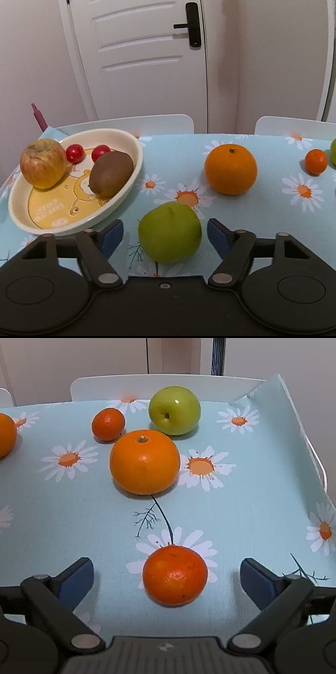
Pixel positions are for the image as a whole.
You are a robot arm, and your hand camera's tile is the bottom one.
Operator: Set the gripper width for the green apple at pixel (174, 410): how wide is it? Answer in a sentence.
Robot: For the green apple at pixel (174, 410), the width is 5.6 centimeters.
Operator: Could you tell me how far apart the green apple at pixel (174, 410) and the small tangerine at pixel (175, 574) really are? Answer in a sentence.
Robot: The distance of the green apple at pixel (174, 410) from the small tangerine at pixel (175, 574) is about 17.5 centimeters.
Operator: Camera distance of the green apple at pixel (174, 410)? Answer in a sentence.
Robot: The distance from the camera to the green apple at pixel (174, 410) is 26.5 centimeters.
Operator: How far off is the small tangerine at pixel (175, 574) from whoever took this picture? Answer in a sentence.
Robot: Along the camera's viewing axis, the small tangerine at pixel (175, 574) is 14.8 centimeters out.
